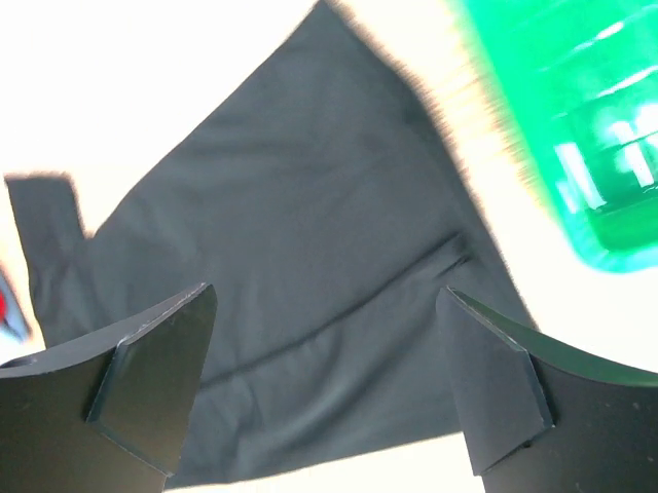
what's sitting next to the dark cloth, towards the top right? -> A shiny green plastic container is next to the dark cloth.
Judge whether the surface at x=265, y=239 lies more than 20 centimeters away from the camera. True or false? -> true
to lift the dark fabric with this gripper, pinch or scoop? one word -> Pinch
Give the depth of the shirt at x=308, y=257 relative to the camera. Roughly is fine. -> around 32 centimeters
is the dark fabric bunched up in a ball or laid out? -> Laid out, with some wrinkles
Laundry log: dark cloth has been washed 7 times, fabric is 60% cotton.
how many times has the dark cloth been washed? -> The dark cloth has been washed 7 times.
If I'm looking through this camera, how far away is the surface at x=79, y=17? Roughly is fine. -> around 37 centimeters
